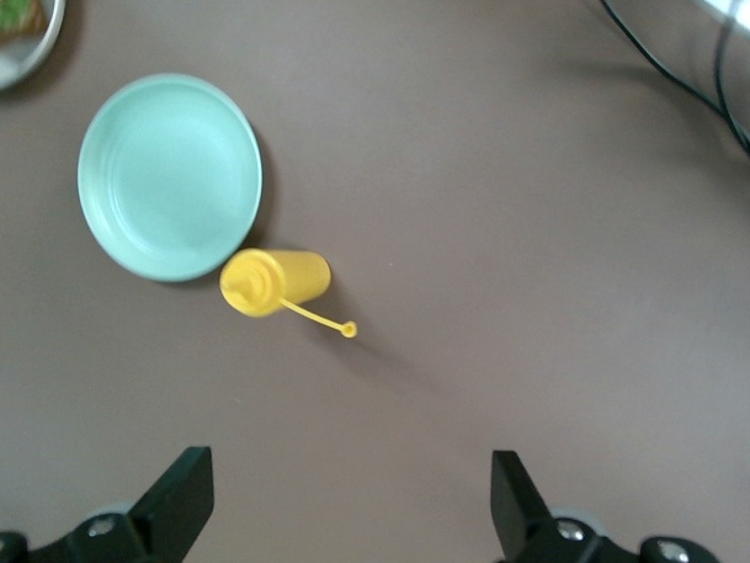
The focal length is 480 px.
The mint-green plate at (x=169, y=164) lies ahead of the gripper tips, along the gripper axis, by 13.8 inches.
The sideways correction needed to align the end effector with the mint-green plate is 8.4 inches left.
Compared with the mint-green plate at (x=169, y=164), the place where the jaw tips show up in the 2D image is lower.
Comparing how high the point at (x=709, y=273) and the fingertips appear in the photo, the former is higher.
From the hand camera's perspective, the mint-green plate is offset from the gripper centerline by 5.8 inches up.
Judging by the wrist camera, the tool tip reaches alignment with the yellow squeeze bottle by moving up.
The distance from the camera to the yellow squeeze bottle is 13.1 inches.
